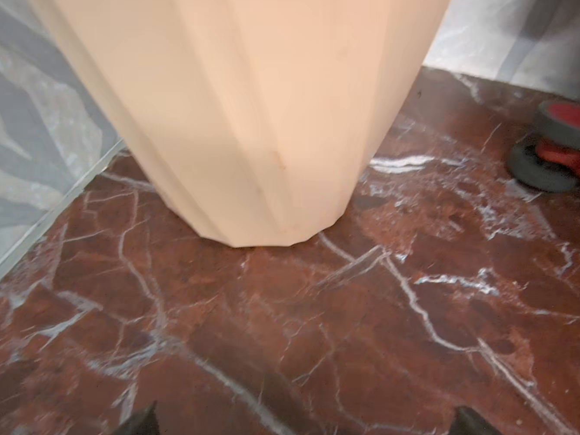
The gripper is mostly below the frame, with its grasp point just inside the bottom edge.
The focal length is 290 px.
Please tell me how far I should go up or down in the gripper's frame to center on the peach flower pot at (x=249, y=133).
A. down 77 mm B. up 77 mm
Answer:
B
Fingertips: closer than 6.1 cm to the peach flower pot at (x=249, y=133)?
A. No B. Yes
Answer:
A
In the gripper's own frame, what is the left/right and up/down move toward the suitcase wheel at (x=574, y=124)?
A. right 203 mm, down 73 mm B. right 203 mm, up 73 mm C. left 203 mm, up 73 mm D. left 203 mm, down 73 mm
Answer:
B
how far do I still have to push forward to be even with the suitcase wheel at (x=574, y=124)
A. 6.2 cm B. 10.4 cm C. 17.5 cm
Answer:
C
